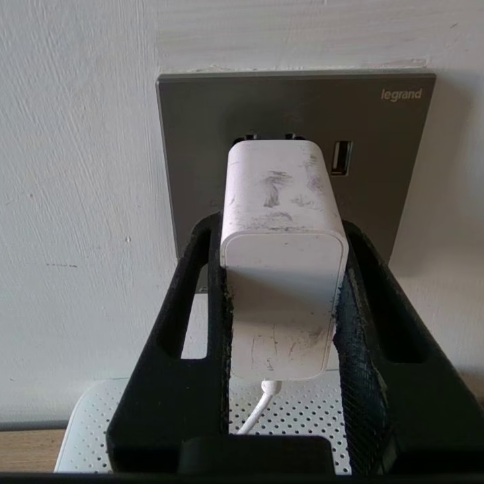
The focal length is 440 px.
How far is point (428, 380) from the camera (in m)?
0.076
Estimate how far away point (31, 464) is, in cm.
25.0
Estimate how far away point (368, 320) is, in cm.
9.0
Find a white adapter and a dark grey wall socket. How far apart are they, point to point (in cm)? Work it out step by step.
White adapter: pixel (285, 249), depth: about 10.4 cm
Dark grey wall socket: pixel (357, 111), depth: about 14.9 cm
Gap across the image: about 5.6 cm
Depth gap = 14.9 - 10.4 = 4.5 cm
Distance = sqrt(gap across the image^2 + depth gap^2) = sqrt(5.6^2 + 4.5^2) = 7.2 cm
